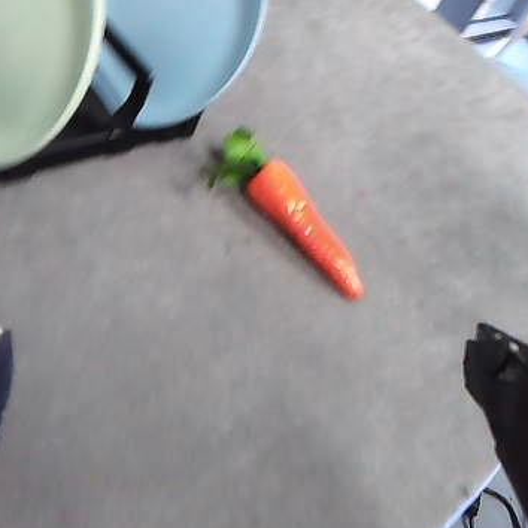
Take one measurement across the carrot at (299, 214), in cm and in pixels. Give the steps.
Physical size: about 14.3 cm
Edges: (223, 152), (351, 257)
Apparent size = sqrt((351 - 223)^2 + (257 - 152)^2) = 166 px
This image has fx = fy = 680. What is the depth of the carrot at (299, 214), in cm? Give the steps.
Distance from the camera = focal length * physical size / apparent size = 680 * 14.3 / 166 = 58.6 cm
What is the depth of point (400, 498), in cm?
45.4
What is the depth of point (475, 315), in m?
0.601
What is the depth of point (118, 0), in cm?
59.9
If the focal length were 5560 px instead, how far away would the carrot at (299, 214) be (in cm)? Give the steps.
Distance from the camera = focal length * physical size / apparent size = 5560 * 14.3 / 166 = 479.0 cm
